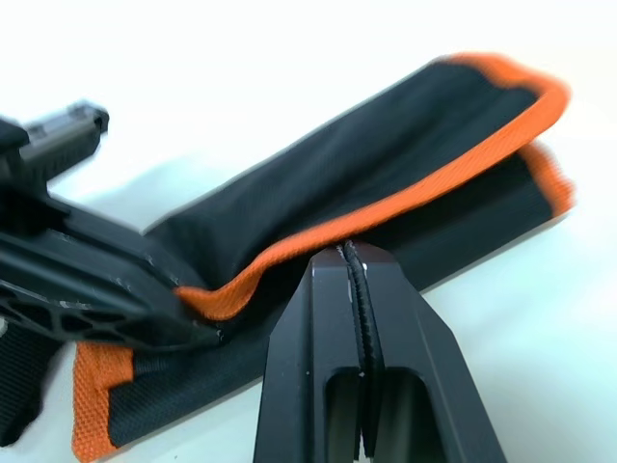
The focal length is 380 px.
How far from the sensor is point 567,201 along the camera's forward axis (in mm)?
119

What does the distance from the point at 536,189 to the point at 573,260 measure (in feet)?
0.08

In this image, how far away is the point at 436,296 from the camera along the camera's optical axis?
0.11m

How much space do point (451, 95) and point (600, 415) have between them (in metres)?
0.10

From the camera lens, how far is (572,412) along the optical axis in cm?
9.4

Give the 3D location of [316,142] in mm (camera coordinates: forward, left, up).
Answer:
(140, -3, 31)

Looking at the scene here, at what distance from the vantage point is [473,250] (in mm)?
119

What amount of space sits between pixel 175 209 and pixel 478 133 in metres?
0.12

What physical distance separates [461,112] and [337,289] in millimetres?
92

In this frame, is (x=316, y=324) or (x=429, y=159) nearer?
(x=316, y=324)

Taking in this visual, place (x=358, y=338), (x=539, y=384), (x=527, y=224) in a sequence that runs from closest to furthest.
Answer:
1. (x=358, y=338)
2. (x=539, y=384)
3. (x=527, y=224)

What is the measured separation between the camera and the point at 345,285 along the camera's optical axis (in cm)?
7.1

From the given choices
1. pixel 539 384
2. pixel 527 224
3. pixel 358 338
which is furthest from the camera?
pixel 527 224

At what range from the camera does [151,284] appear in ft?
0.35

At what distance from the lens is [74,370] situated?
12.6 centimetres

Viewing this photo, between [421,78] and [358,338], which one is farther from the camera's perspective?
[421,78]

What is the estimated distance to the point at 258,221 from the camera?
0.13 m

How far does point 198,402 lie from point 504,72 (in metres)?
0.15

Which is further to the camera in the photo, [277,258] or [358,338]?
[277,258]

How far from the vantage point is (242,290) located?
112mm

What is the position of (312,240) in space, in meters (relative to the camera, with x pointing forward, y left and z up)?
(0.104, -0.001, -0.003)

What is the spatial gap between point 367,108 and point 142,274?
0.319 ft

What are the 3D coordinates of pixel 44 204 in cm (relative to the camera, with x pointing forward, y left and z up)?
(11.3, 7.9, 0.7)
